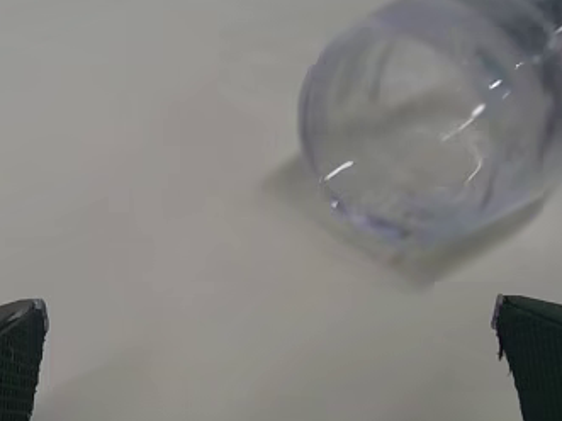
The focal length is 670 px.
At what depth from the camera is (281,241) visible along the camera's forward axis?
208mm

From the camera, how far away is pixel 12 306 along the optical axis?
9.4cm

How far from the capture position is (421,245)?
0.21 meters

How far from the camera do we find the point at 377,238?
0.21 meters

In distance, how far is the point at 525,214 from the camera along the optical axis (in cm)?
23.0

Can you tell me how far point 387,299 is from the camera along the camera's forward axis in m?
0.20

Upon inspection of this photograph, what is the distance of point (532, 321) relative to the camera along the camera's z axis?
0.10 m

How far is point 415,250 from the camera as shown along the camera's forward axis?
21.4cm

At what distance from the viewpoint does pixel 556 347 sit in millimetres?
89
